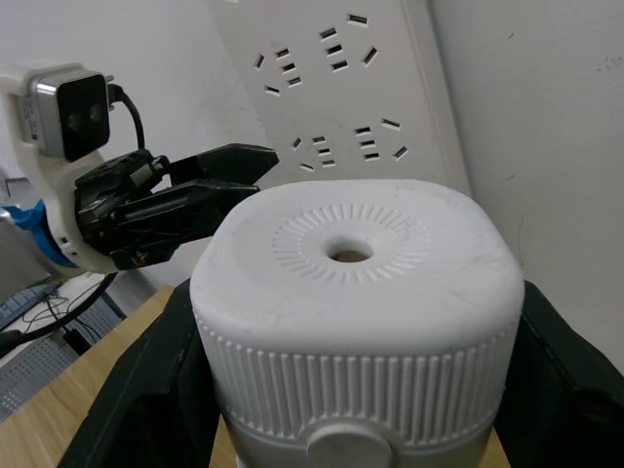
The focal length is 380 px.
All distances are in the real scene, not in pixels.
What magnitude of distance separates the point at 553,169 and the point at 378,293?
0.144 m

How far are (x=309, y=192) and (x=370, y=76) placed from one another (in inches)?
3.65

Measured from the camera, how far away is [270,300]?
0.198 feet

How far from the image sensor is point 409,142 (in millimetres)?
170

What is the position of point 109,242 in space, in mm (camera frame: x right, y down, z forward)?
(-105, 4, 196)

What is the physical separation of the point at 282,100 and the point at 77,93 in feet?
0.327

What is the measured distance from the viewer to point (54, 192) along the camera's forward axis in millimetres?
181

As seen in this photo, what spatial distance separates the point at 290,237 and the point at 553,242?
16.0cm

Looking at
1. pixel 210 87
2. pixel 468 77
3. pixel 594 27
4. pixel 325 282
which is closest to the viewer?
pixel 325 282

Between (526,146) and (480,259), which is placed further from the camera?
(526,146)

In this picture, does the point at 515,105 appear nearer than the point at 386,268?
No

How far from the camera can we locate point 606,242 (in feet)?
0.546

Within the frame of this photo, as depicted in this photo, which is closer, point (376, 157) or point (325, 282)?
point (325, 282)

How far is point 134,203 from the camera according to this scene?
0.632ft

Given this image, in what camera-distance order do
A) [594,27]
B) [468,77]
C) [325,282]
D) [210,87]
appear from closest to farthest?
[325,282], [594,27], [468,77], [210,87]

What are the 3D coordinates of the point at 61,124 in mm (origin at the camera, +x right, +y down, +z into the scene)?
(-117, -51, 175)

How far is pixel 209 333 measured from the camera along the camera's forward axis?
62 mm

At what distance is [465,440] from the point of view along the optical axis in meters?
0.064

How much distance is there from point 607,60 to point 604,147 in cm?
3.3

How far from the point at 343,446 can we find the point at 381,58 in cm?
14.2

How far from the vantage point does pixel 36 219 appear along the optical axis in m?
0.195

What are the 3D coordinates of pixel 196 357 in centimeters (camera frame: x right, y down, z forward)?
(-2.0, 2.2, 6.7)

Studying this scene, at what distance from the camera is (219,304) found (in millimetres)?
61
